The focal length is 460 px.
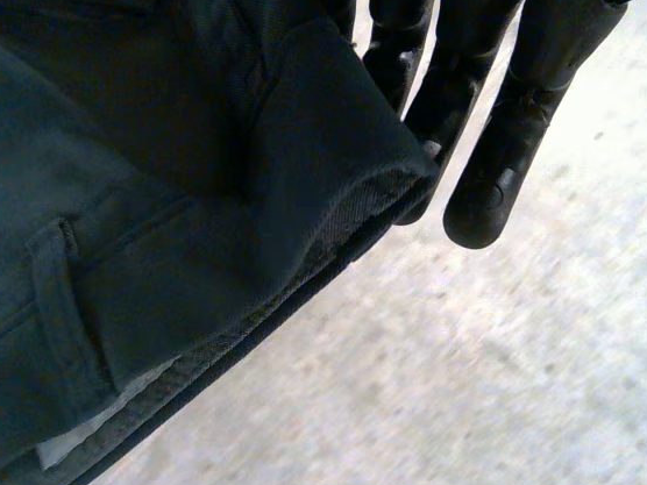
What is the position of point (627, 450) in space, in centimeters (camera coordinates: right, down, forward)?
(41.2, 28.2, 61.1)

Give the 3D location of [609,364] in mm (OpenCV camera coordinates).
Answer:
(409, 175, 645)

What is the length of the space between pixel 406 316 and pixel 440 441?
181mm

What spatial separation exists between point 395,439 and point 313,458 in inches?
4.77

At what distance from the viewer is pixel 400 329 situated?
70.2cm

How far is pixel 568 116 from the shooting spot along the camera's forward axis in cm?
76.3

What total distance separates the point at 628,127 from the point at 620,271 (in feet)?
0.827

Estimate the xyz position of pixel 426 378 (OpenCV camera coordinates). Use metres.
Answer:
(0.152, 0.201, 0.676)

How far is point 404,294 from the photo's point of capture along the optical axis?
717 mm

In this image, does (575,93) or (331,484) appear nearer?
(331,484)

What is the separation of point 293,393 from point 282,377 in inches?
1.19

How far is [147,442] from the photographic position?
2.329ft

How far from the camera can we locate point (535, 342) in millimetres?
668

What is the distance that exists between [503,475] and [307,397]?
292 millimetres

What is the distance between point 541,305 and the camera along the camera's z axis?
0.682 meters

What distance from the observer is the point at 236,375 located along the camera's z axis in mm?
718

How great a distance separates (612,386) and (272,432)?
1.614 ft

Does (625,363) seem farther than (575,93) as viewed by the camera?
No

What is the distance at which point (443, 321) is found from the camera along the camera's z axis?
0.696m

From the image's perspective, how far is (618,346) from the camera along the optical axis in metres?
0.651
